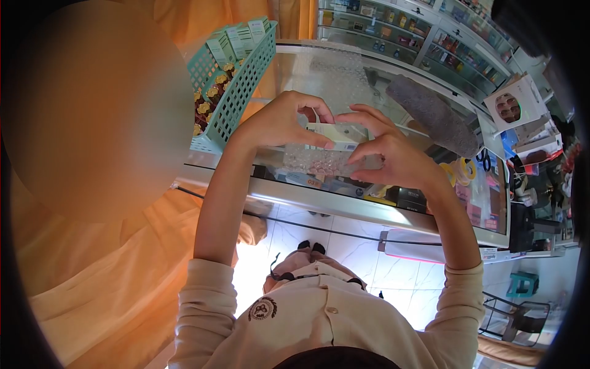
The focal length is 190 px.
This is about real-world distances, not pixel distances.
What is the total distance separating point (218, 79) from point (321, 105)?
18.2 cm

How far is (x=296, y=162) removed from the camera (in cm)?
27.7

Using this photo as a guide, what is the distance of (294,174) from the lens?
331 mm

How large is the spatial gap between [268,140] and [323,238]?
110.8 centimetres

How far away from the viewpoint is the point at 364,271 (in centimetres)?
119.7

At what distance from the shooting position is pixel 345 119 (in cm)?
23.6

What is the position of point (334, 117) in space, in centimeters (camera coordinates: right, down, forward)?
(5.1, -11.6, 24.8)

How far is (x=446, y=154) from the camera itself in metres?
0.603

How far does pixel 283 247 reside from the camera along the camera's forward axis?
1.241 meters

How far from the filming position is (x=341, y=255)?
4.039 ft

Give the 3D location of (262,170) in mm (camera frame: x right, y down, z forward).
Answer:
(-74, -60, 377)

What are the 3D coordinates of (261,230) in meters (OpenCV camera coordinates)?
(-0.240, 0.196, 1.181)

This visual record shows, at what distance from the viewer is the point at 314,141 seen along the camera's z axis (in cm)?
23.6

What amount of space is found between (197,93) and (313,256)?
1141 millimetres

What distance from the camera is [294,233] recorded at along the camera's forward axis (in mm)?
1281
